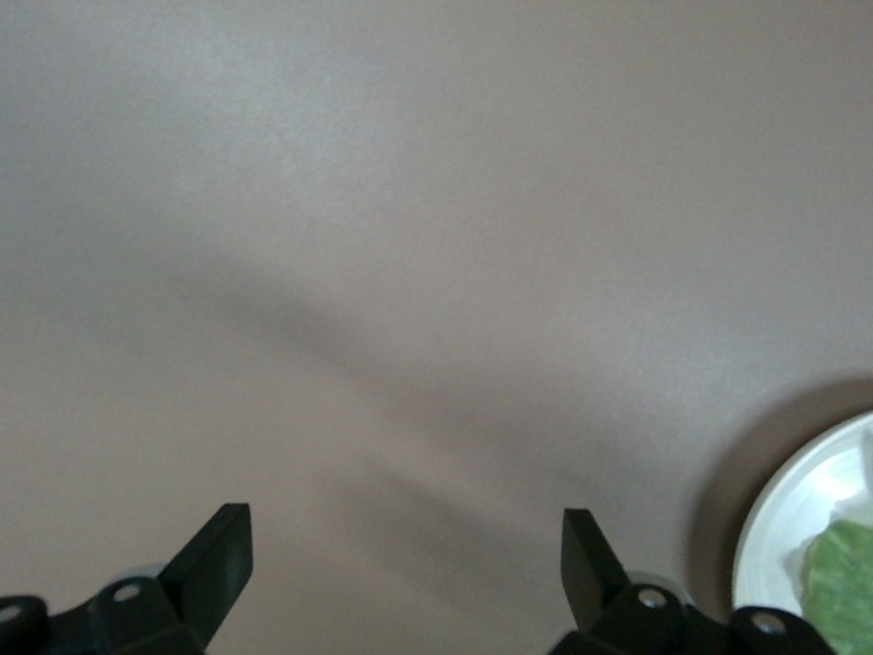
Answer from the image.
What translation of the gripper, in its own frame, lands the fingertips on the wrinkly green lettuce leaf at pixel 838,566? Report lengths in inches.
Shift 8.9 in to the right, 2.9 in down and 4.5 in forward.
